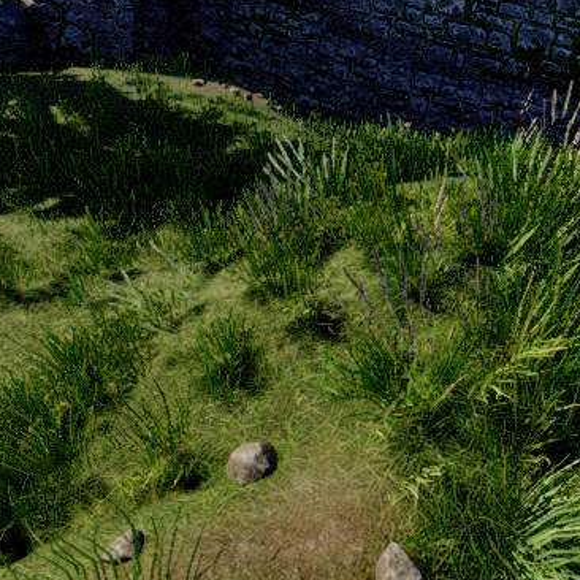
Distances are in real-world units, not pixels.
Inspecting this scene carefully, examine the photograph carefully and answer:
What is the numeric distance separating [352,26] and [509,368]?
17.2 m

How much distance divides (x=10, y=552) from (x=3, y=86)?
13601mm

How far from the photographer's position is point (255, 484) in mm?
3532

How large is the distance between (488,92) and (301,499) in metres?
16.1

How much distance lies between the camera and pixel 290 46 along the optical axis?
59.6ft

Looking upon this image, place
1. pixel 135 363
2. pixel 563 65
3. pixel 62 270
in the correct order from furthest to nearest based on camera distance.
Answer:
1. pixel 563 65
2. pixel 62 270
3. pixel 135 363

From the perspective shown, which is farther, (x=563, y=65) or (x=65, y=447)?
(x=563, y=65)

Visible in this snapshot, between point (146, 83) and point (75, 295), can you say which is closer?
point (75, 295)

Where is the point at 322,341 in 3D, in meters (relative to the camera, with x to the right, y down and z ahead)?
(0.30, 0.44, 4.34)

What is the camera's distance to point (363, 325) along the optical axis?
4275 millimetres

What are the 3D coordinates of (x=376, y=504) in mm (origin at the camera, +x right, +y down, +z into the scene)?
(554, 1335, 3155)

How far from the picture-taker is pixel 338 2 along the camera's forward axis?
17.4 m

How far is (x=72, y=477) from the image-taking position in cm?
434

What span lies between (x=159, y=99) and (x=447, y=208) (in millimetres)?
10000

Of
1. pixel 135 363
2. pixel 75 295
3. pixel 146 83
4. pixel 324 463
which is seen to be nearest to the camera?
pixel 324 463

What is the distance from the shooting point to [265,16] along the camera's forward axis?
1847cm

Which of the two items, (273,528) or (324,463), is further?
(324,463)

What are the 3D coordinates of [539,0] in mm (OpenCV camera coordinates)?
(7658, -8866, 14407)

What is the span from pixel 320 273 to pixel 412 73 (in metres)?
14.5

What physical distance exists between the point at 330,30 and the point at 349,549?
18463 mm

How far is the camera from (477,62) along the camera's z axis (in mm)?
15970

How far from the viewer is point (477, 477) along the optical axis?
10.7 feet

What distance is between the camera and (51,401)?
481cm
